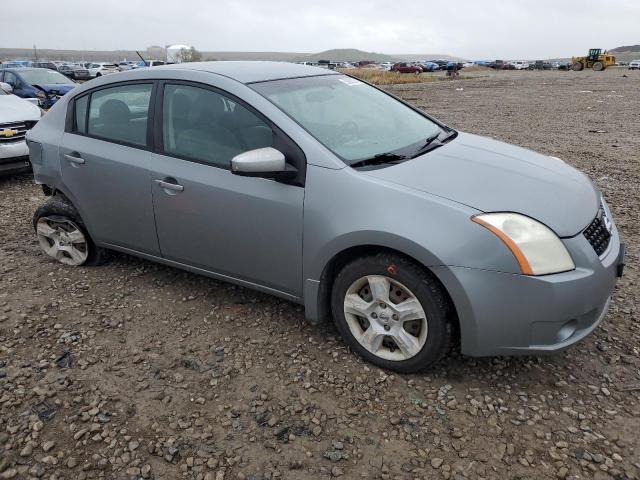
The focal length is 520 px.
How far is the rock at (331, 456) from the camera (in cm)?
235.7
